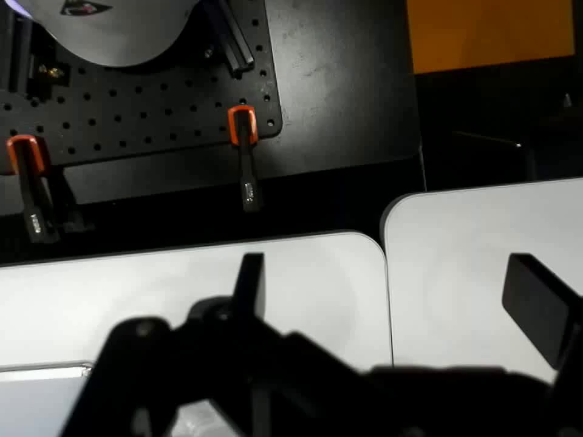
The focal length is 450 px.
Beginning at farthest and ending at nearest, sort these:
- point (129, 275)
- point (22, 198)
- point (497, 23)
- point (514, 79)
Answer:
point (514, 79), point (497, 23), point (129, 275), point (22, 198)

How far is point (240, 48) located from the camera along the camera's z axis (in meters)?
0.465

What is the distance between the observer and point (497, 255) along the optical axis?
63.3cm

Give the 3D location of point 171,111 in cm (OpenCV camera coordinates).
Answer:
(-13.0, -11.6, 48.7)

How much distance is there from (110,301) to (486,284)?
51.5cm

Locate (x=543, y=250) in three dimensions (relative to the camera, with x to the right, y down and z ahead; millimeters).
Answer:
(365, 47, 638)

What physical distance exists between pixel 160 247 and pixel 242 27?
0.955 ft

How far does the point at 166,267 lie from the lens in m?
0.578

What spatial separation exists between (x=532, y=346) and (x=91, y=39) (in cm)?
67.9

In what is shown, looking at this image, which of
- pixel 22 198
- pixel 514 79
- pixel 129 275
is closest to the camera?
pixel 22 198

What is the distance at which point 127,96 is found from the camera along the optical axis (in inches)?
18.97

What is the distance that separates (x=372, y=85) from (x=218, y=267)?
29.7 cm

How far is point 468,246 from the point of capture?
62.8cm

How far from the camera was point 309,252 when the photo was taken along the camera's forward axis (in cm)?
60.3

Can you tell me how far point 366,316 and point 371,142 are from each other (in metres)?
0.248

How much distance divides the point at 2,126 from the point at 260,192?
0.282m

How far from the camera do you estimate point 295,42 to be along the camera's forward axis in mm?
494

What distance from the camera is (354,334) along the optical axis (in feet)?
2.031

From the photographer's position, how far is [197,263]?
1.907 ft

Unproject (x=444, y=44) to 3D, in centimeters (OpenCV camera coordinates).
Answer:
(42.3, -48.0, 122.4)

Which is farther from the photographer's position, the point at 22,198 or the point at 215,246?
the point at 215,246

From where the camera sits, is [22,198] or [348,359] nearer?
[22,198]

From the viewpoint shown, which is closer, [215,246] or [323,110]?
[323,110]
